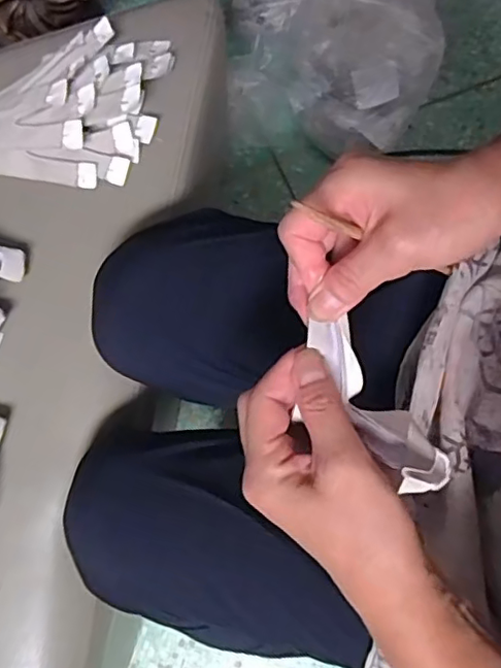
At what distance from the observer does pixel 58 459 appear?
50.2cm

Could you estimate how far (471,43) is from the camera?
999 mm

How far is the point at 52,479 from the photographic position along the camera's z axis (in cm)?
49.7

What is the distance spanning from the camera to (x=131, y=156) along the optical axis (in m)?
0.527

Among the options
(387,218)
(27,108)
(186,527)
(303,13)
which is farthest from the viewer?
(303,13)

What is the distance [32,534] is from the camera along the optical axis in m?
0.489

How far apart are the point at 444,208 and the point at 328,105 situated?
2.216 ft

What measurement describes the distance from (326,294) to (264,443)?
0.259ft

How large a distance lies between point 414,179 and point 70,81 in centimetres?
35.1

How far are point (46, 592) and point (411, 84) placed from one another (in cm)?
77.8

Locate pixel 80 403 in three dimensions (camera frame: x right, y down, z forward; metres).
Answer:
(-0.147, 0.059, 0.518)

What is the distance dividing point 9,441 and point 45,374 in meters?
0.061

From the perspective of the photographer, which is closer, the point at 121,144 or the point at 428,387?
the point at 428,387

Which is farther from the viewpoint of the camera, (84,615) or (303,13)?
(303,13)

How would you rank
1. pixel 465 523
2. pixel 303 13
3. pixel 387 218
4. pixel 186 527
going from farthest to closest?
pixel 303 13
pixel 186 527
pixel 465 523
pixel 387 218

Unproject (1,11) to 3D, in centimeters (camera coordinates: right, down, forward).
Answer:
(-30.2, -39.1, 69.2)

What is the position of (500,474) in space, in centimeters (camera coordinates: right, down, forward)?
(15.0, 8.4, 37.1)

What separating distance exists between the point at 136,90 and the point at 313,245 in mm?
293

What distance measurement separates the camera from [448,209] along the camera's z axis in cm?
26.5

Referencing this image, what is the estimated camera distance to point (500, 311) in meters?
0.403

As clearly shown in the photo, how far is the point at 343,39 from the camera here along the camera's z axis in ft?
2.714

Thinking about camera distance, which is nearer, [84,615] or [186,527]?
[186,527]

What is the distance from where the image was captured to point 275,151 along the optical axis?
933mm
